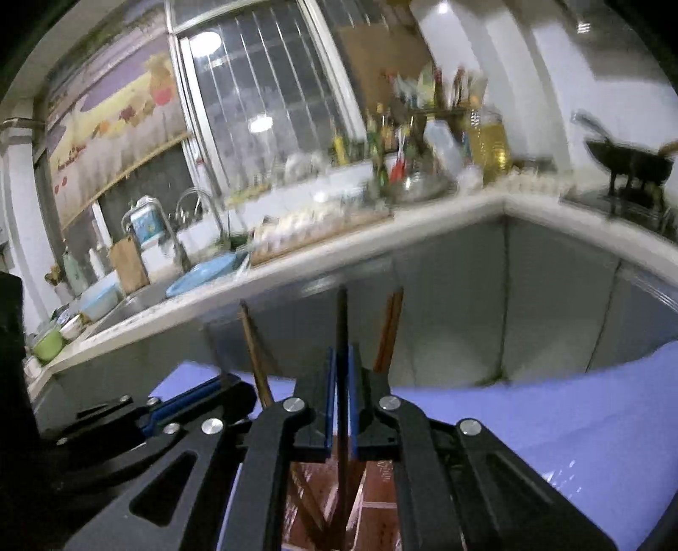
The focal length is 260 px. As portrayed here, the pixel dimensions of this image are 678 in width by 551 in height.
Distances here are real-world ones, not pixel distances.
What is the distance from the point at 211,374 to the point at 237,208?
2.459 ft

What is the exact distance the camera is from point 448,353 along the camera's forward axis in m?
0.77

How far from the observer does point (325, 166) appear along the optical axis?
3.363 feet

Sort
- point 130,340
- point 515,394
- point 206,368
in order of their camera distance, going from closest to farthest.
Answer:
point 515,394, point 206,368, point 130,340

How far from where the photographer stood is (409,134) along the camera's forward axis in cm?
83.4

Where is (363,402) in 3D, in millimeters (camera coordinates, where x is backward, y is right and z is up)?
(-81, 7, -37)

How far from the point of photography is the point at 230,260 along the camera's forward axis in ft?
2.46

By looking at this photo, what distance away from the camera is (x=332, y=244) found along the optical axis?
60.2cm

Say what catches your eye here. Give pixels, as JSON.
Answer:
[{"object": "darker chopstick", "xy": [341, 322]}]

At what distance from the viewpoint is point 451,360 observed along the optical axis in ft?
2.58

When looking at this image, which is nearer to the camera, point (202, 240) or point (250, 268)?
point (250, 268)

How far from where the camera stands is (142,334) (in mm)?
569

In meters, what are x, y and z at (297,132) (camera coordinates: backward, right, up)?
(-1.102, -0.217, 0.774)

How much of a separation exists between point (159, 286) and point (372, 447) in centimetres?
109.6

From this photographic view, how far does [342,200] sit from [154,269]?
93.6cm

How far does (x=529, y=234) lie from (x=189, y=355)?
3.222 ft

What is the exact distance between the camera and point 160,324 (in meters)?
0.57

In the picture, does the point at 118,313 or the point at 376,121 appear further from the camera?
the point at 376,121
